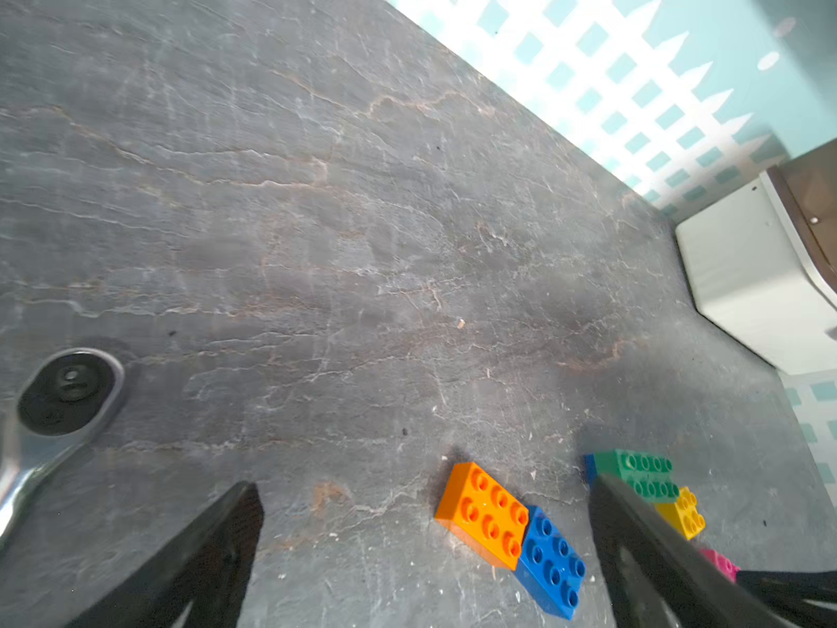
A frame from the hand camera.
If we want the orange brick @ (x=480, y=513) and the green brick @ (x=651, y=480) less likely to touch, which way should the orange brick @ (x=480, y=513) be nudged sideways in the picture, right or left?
Left
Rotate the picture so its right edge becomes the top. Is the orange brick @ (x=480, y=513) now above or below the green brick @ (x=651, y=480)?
Below
